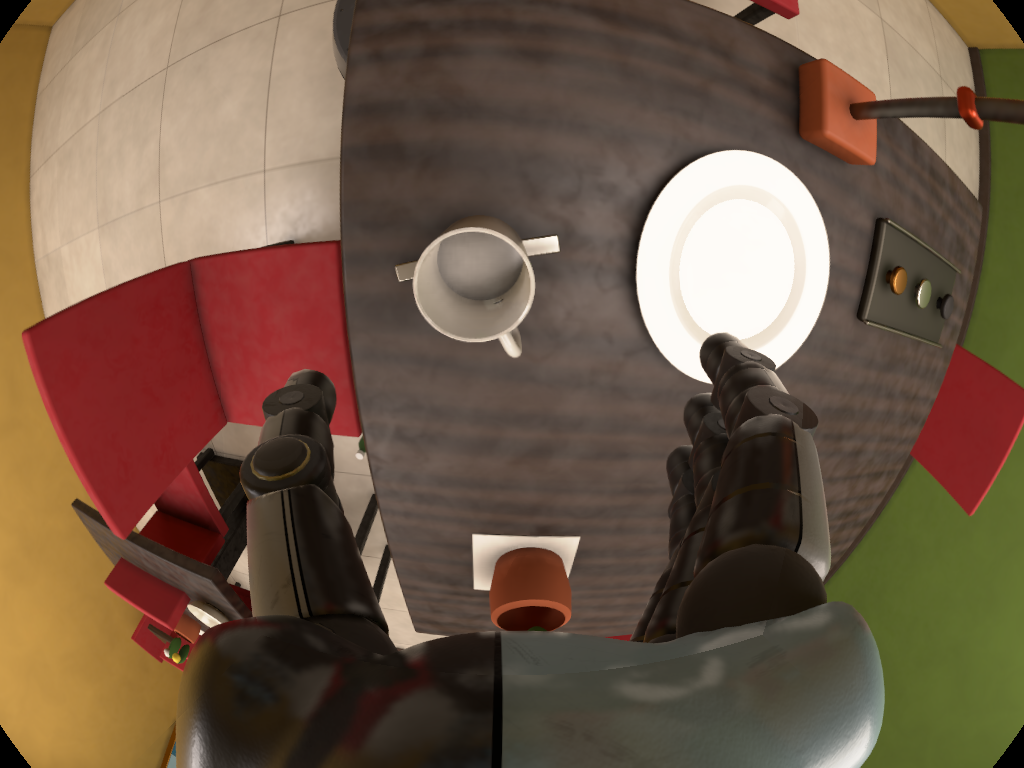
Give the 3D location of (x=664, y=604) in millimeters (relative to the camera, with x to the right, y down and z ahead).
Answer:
(35, 51, 70)

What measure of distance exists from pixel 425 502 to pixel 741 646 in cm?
49.5

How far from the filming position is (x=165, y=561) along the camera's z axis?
676 millimetres

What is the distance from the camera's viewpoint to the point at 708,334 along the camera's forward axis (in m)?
0.364

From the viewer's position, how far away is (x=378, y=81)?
0.253 metres

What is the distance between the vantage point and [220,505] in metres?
1.533

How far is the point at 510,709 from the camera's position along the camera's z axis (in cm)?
2.0

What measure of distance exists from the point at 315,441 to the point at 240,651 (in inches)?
3.19

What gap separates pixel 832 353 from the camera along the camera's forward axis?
0.377 meters

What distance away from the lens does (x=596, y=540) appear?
0.521m

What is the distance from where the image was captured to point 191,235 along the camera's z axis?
3.132 ft

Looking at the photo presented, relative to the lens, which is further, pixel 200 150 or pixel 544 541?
pixel 200 150

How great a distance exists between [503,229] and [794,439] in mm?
248

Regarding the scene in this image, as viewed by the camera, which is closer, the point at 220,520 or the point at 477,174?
the point at 477,174

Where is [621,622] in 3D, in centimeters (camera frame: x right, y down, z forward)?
(23.7, 51.5, 66.3)

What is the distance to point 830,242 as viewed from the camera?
1.018ft

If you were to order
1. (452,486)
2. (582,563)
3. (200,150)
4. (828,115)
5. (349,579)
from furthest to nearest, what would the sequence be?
(200,150) > (582,563) > (452,486) > (828,115) > (349,579)

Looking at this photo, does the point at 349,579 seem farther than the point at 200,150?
No

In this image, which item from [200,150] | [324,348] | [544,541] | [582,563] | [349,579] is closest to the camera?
[349,579]

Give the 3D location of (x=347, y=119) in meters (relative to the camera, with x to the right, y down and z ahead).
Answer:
(-0.158, -0.255, 0.269)

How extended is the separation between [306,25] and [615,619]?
1.870 meters

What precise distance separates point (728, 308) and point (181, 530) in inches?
70.90

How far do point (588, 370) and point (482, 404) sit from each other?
0.122 m
